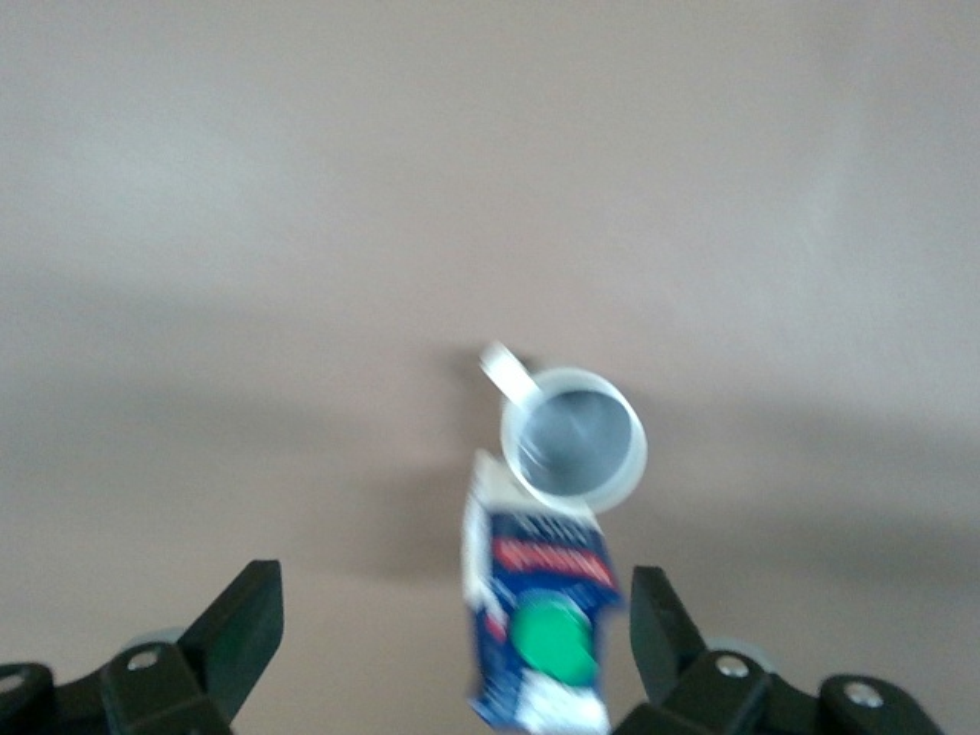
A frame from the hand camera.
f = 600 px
### Left or right: where is the milk located at (539, 628) relative to the jaws?
right

### What's the spacing between the jaw tips and the cup located at (574, 441) in cm?
29.5

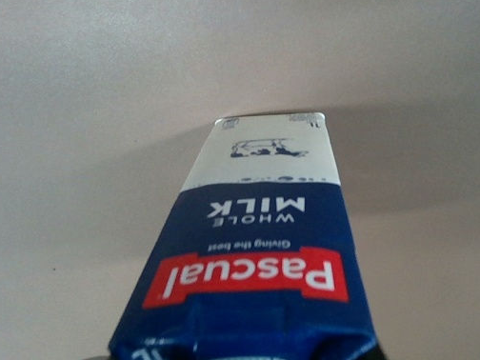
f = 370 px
### What's the spacing between the jaw tips and the milk located at (258, 258) in cm?
6.8

